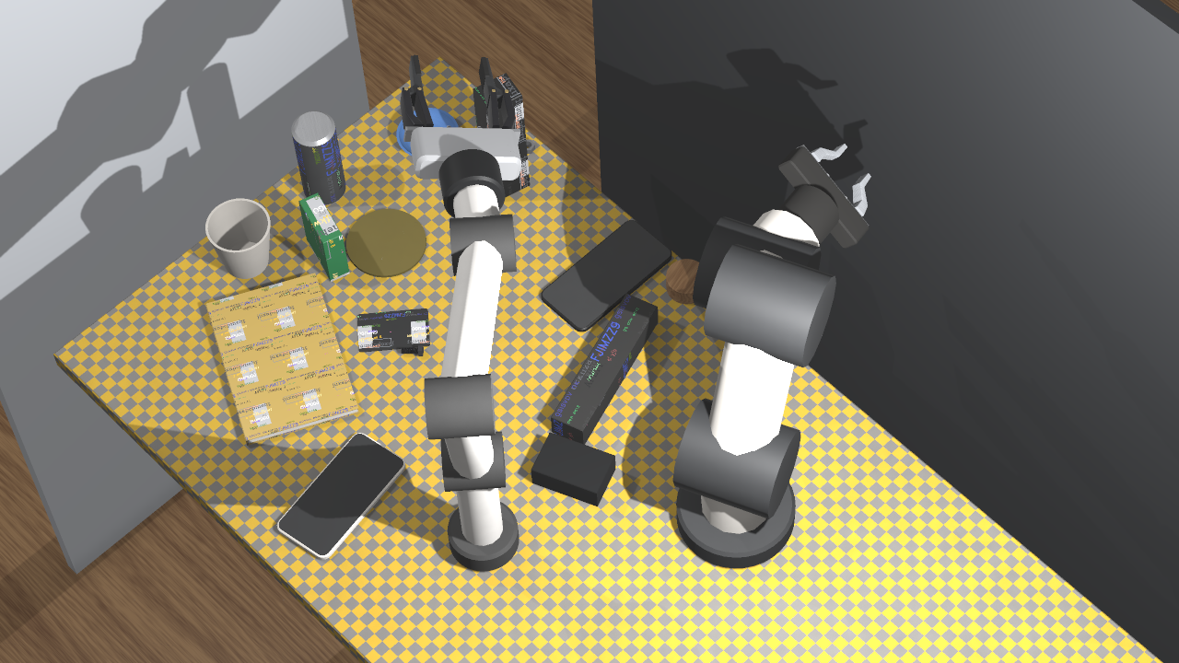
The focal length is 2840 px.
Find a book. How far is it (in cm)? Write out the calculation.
Position in the image: (282, 359)
Edge pixels: (227, 374), (336, 342)
Span in the image = sqrt((336 - 227)^2 + (374 - 342)^2) = 114 px
True span ≈ 13.6 cm
Depth = focal length * true span / span in the image = 2840 * 13.6 / 114 = 338.8 cm
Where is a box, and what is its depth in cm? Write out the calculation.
Position in the image: (573, 469)
Edge pixels: (538, 456), (608, 482)
Span in the image = sqrt((608 - 538)^2 + (482 - 456)^2) = 75 px
True span ≈ 8.7 cm
Depth = focal length * true span / span in the image = 2840 * 8.7 / 75 = 329.4 cm
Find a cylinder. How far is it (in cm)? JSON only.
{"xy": [682, 280], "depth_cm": 342.0}
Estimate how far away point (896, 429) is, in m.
4.00
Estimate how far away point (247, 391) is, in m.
3.37
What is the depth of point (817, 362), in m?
4.05
